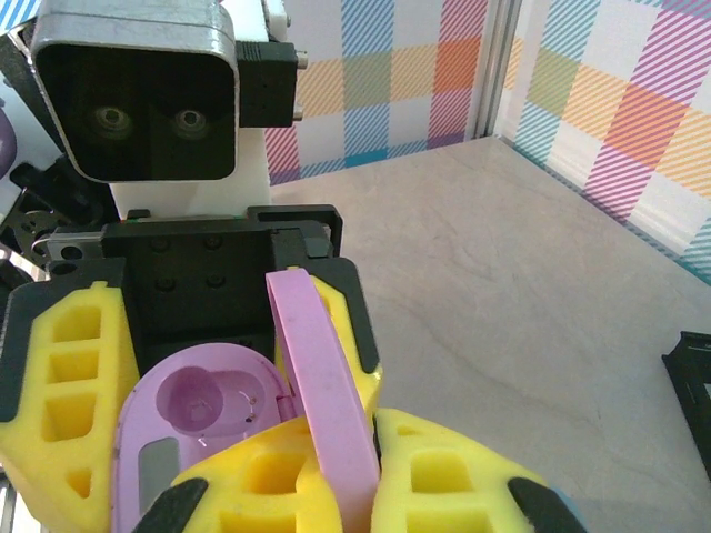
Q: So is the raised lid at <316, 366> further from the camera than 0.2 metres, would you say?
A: no
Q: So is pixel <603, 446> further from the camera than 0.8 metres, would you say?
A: no
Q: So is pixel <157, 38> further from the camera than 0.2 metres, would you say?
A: no
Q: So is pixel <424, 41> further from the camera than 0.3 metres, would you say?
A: yes
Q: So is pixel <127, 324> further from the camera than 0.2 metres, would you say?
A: no
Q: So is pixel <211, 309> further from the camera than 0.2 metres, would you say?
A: no
